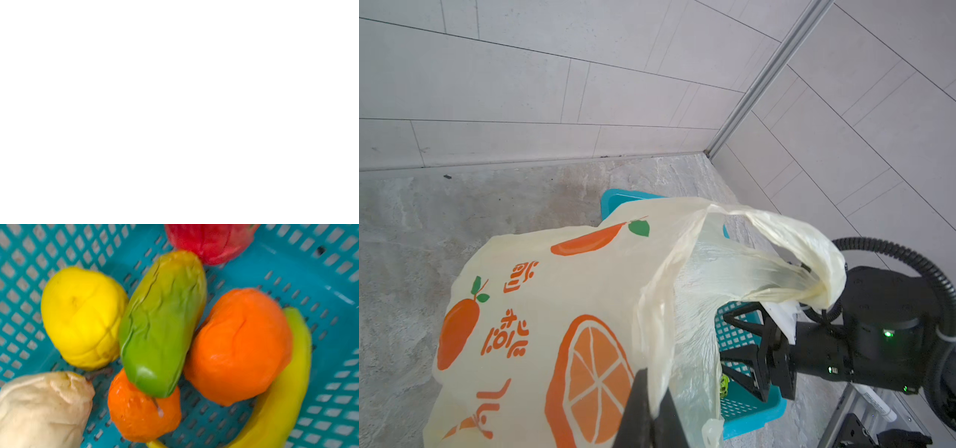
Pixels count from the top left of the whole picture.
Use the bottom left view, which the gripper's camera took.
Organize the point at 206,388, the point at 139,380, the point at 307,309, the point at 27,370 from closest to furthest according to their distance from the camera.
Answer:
the point at 139,380
the point at 206,388
the point at 27,370
the point at 307,309

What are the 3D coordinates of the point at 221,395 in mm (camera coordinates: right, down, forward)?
(25, 36, 147)

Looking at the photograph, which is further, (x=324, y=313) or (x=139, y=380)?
(x=324, y=313)

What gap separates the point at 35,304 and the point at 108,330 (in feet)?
0.231

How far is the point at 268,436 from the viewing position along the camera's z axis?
0.514ft

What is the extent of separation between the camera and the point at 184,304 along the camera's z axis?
0.472ft

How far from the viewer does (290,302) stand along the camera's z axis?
22.3 centimetres

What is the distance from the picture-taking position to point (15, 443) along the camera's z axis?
0.112m

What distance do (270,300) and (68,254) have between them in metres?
0.146

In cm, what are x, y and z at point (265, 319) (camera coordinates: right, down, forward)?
(4.6, -0.7, 14.6)

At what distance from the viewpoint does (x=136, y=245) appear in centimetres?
22.2

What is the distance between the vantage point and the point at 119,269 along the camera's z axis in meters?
0.216

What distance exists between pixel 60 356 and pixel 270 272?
198 millimetres

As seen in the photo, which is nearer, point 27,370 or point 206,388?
point 206,388

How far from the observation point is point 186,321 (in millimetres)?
140

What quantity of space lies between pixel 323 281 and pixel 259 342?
0.385 feet

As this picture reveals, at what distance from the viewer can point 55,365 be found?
187mm
